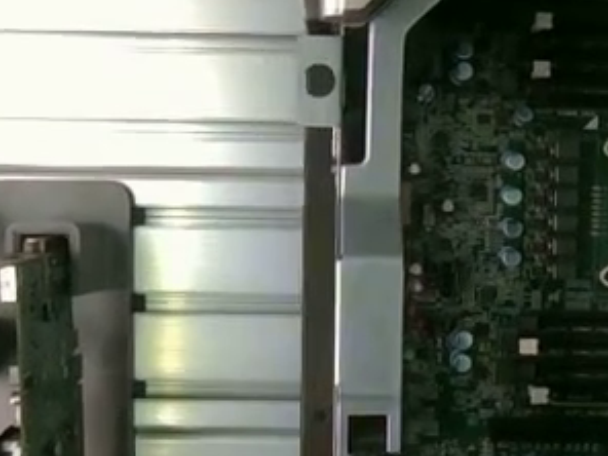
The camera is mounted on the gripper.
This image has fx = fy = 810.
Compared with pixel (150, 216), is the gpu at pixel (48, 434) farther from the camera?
No
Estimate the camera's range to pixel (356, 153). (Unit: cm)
It's 22 cm away.
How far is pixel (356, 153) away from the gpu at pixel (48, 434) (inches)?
~7 in
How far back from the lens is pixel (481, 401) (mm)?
347 mm or so.
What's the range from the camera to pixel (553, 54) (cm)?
34 cm, roughly.
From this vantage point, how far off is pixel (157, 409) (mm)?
It's 377 mm away.
